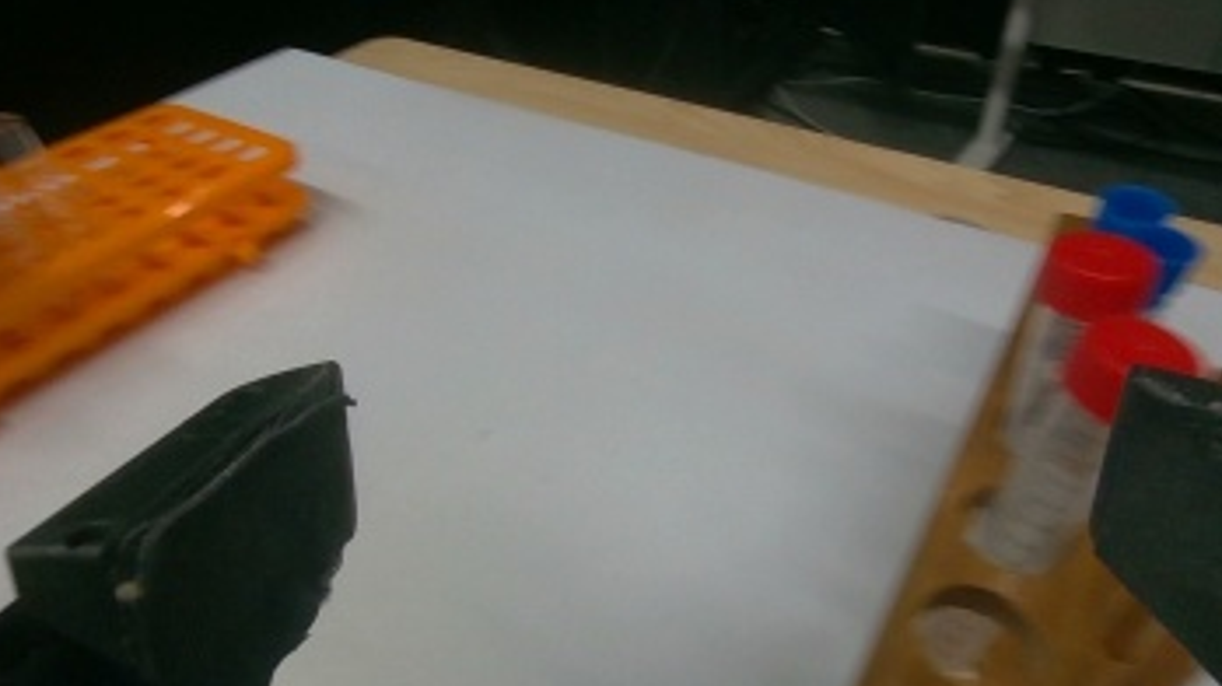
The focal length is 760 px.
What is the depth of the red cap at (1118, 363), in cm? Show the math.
Real size ~ 2.1 cm
Edges: (1068, 390), (1173, 334)
Size in pixels = sqrt((1173 - 1068)**2 + (390 - 334)**2) = 119 px
Distance from the camera = focal length * real size / size in pixels = 760 * 2.1 / 119 = 13.4 cm
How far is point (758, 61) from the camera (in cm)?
188.0
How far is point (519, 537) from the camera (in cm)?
26.8
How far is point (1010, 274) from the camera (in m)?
0.363
